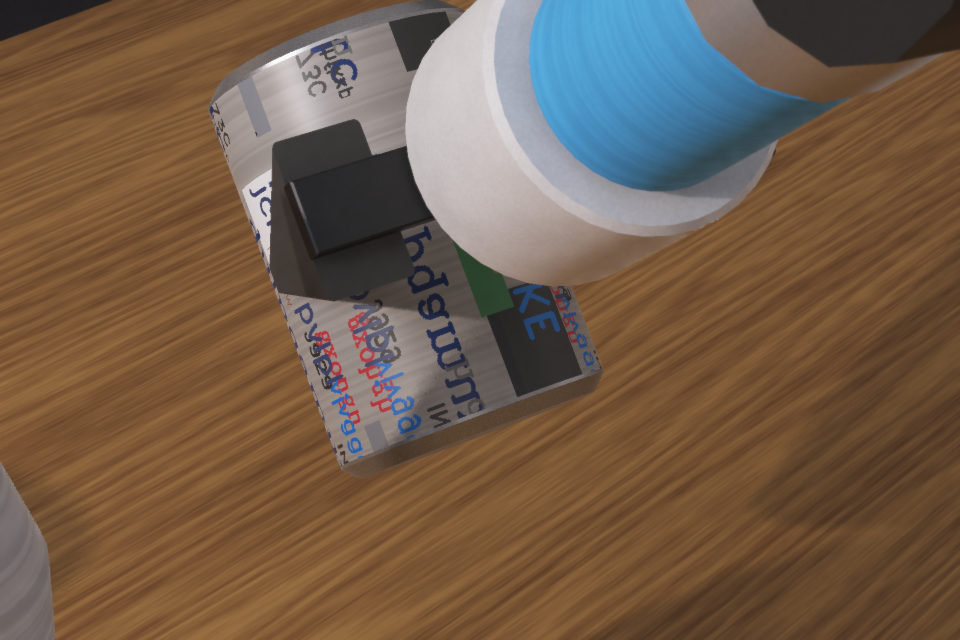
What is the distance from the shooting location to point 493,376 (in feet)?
1.817

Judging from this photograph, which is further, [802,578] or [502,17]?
[802,578]

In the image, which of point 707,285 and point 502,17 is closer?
point 502,17

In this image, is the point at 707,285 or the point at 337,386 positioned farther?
the point at 707,285

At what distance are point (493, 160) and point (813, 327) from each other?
1.315 ft

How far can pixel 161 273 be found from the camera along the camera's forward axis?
2.775ft

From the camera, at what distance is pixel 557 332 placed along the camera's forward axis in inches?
22.30

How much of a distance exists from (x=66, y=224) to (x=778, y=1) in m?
0.587

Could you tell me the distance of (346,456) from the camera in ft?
1.880

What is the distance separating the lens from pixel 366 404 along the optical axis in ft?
1.841

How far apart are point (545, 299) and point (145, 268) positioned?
316mm

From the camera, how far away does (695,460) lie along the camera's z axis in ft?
2.465

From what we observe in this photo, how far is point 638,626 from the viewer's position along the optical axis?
2.213 ft

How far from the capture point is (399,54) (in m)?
0.561

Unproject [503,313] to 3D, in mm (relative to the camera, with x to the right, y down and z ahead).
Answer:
(6, -2, 558)

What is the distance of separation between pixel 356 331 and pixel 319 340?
0.014 meters

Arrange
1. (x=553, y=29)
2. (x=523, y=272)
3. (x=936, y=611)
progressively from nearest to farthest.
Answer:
(x=553, y=29) < (x=523, y=272) < (x=936, y=611)

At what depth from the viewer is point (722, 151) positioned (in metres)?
0.416

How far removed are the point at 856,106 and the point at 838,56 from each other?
69.0 cm

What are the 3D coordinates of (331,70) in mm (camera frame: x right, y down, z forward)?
(-37, -62, 558)

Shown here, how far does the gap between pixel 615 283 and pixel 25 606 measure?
42.8 cm

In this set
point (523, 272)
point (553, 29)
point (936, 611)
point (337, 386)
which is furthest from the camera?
point (936, 611)

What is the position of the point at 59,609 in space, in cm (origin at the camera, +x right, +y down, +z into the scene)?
(-12.7, 8.7, 67.2)
